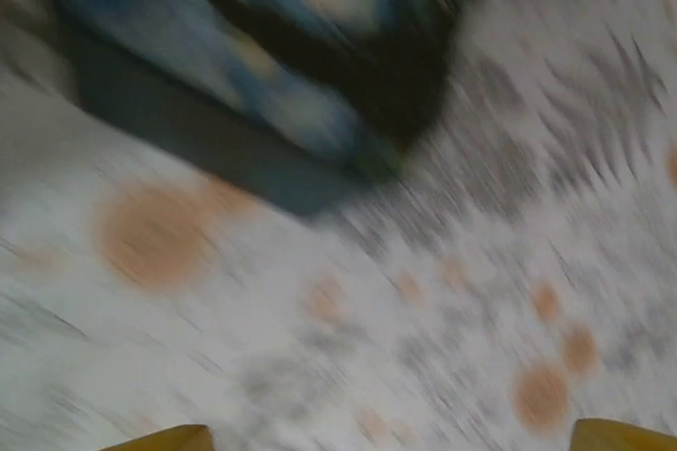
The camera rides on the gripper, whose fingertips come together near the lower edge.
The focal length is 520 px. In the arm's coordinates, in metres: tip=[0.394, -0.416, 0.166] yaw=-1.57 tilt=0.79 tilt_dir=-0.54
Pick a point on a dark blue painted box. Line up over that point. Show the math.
Dark blue painted box: pixel (260, 57)
Going straight down, the gripper lands at: (236, 397)
Error right in the picture: about -0.013 m, after correcting for the viewing angle (in raw pixels, the point is right of the landing spot)
Error up in the picture: about 0.112 m
Picture right, in the arm's axes = (cos(yaw), sin(yaw)) = (cos(-1.57), sin(-1.57)) = (0.001, -1.000)
Picture up, in the arm's axes = (-sin(yaw), cos(yaw)) = (1.000, 0.001)
Move = error right * picture right + error up * picture up = -0.013 * (0.001, -1.000) + 0.112 * (1.000, 0.001) = (0.112, 0.013) m
Goal = tip + move = (0.394, -0.416) + (0.112, 0.013) = (0.506, -0.403) m
Distance to move = sqrt(0.112^2 + 0.013^2) = 0.113 m
Lined up before the move (within 0.02 m)? 0.113 >= 0.02, so no
